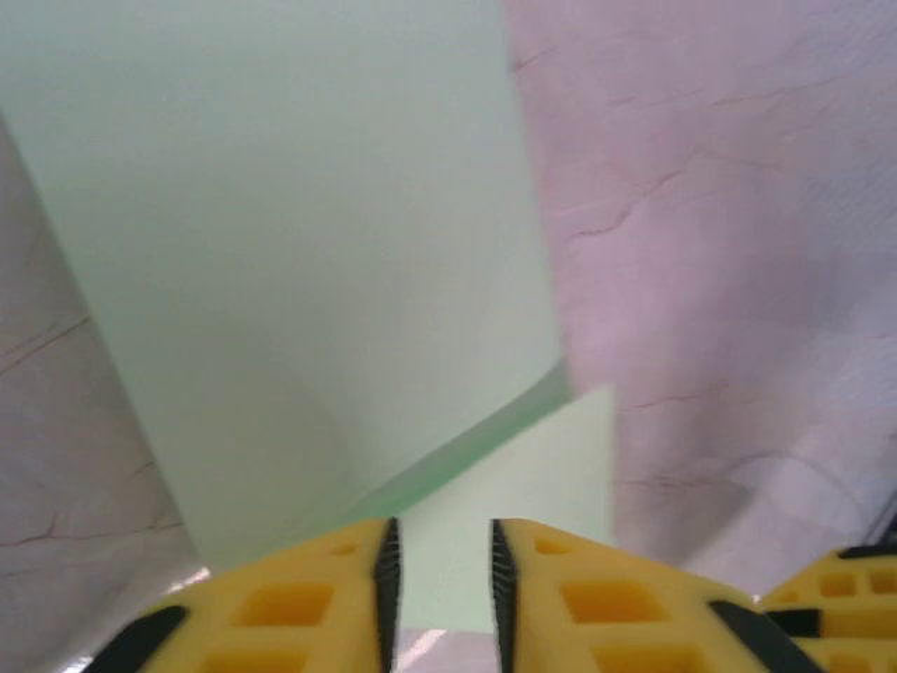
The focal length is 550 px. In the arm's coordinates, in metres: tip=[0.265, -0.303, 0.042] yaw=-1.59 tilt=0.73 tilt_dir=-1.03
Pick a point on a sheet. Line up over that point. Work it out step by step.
Sheet: at (309, 253)
Going straight down, the gripper lands at: (361, 496)
Error right in the image ≈ -0.011 m
Error up in the image ≈ 0.051 m
Image right, in the arm's axes = (cos(yaw), sin(yaw)) = (cos(-1.59), sin(-1.59)) = (-0.019, -1.000)
Image up, in the arm's axes = (-sin(yaw), cos(yaw)) = (1.000, -0.019)
Move = error right × image right + error up × image up = -0.011 × (-0.019, -1.000) + 0.051 × (1.000, -0.019) = (0.051, 0.010) m
Target = tip + move = (0.265, -0.303) + (0.051, 0.010) = (0.316, -0.293) m
Length of the move = √(0.051² + 0.010²) = 0.052 m
Lined up already (within 0.02 m)? 0.052 ≥ 0.02, so no
